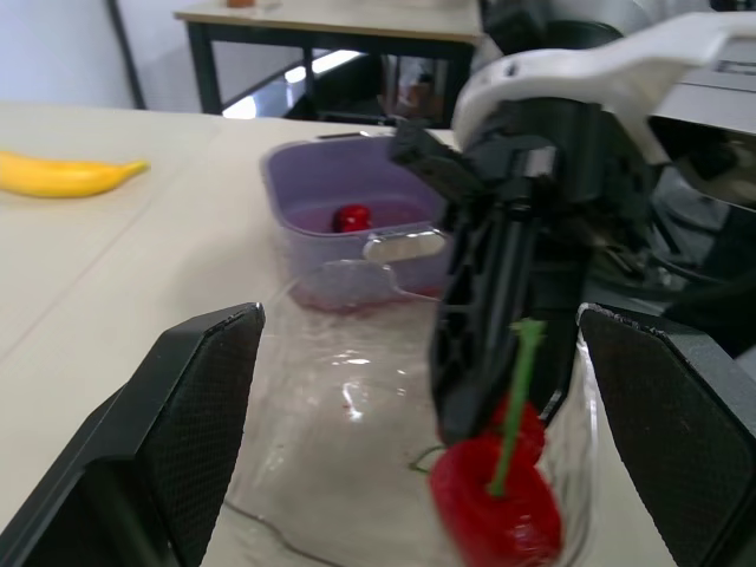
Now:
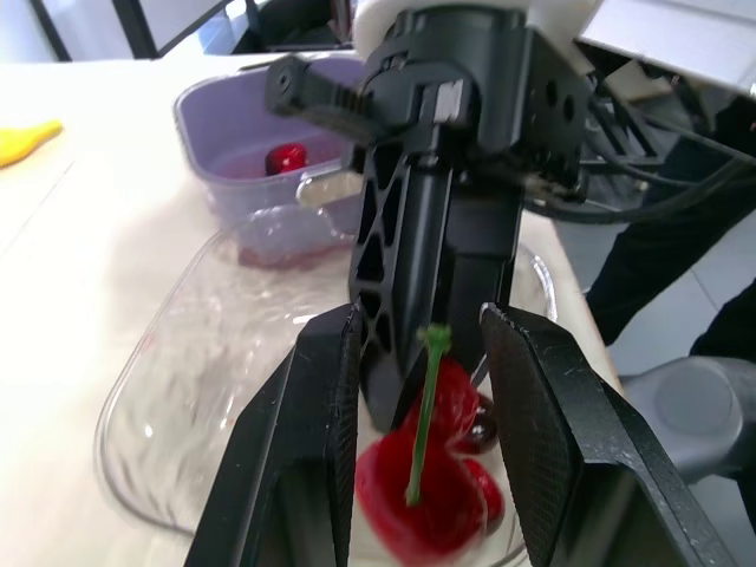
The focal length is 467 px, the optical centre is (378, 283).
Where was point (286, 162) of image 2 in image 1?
[351, 222]
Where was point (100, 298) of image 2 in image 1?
[172, 320]
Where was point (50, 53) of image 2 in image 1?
[131, 101]
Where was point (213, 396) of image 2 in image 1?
[269, 421]
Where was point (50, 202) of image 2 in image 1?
[132, 230]
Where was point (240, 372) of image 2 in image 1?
[291, 405]
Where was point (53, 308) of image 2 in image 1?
[129, 325]
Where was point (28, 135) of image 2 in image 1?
[120, 170]
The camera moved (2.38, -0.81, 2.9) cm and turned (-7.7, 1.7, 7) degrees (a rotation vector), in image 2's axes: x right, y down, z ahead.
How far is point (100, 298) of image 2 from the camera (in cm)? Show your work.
Same point in image 1: (172, 320)
Lens distortion: small
Corrected for the turn = (172, 320) rotated by (7.7, -1.7, -7) degrees = (159, 283)
Parallax in x = 159 - 100 = 59 px
Pixels from centre = 159 - 378 = -219 px
Depth = (focal length × move right - pixels from centre × move ahead) / parallax = (467 × 2.38 - (-219) × 2.9) / 59 = (1111.46 - (-635.1)) / 59 = 1746.56 / 59 = 29.6 cm
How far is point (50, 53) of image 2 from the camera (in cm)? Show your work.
Same point in image 1: (131, 101)
Lens distortion: small
Corrected for the turn = (131, 101) rotated by (7.7, -1.7, -7) degrees = (71, 56)
Parallax in x = 71 - 50 = 21 px
Pixels from centre = 71 - 378 = -307 px
Depth = (focal length × move right - pixels from centre × move ahead) / parallax = (467 × 2.38 - (-307) × 2.9) / 21 = (1111.46 - (-890.3)) / 21 = 2001.76 / 21 = 95.3 cm
